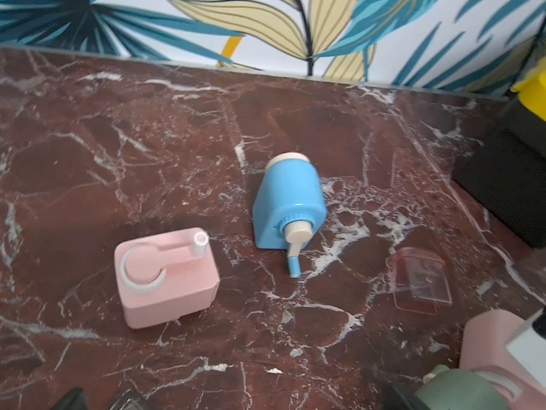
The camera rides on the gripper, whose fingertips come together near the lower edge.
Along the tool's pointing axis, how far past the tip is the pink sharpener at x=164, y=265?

The pink sharpener at x=164, y=265: 14.6 centimeters.

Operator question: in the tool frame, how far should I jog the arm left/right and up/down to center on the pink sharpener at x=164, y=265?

To line the gripper up with the pink sharpener at x=164, y=265 in its own frame, it should move 5.6 centimeters to the left and 6.0 centimeters down.

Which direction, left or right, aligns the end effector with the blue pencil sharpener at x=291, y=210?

The answer is right.

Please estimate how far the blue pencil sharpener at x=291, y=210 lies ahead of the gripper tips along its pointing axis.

About 20.7 centimeters.

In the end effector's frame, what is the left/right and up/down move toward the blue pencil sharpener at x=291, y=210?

It's 5.0 centimeters to the right and 4.5 centimeters down.

